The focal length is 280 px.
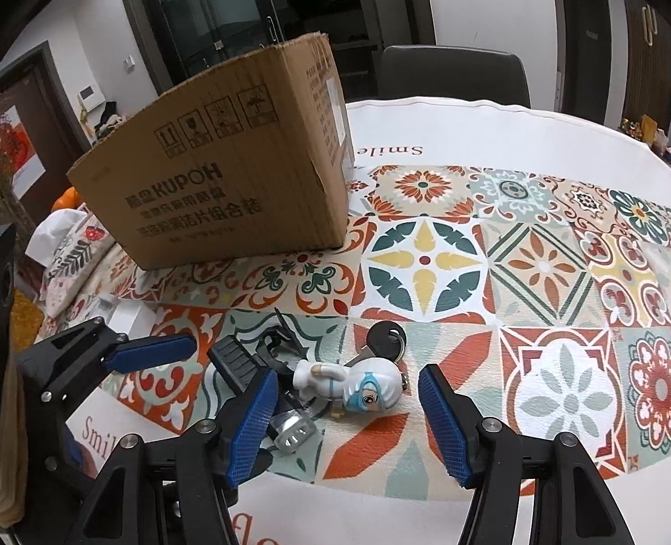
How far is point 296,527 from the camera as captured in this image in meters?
0.094

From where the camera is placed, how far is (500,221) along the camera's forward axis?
0.197m

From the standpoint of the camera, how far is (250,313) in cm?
18.9

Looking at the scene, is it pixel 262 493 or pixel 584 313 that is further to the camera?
pixel 584 313

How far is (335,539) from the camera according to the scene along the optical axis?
0.285ft

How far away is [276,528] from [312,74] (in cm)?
24.9

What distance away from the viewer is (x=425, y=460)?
4.18 inches

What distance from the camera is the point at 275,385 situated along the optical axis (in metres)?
0.109

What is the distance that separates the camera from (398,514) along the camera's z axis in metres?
0.091

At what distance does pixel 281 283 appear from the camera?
20.1cm

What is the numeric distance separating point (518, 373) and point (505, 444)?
8.2cm

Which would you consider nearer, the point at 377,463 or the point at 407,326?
the point at 377,463

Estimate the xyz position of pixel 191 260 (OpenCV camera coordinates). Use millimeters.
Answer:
(-136, -14, 240)

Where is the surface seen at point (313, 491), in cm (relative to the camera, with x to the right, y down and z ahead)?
(-1.2, 10.6, 10.6)

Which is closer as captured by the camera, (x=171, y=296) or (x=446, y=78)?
(x=171, y=296)

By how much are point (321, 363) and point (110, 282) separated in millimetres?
330

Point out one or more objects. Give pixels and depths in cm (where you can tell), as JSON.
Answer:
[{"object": "dark chair", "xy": [452, 75], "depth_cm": 51.1}, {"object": "floral tissue pouch", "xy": [69, 257]}, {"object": "tile-patterned tablecloth", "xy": [547, 267], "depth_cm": 15.8}]

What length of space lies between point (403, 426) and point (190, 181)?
0.646 ft
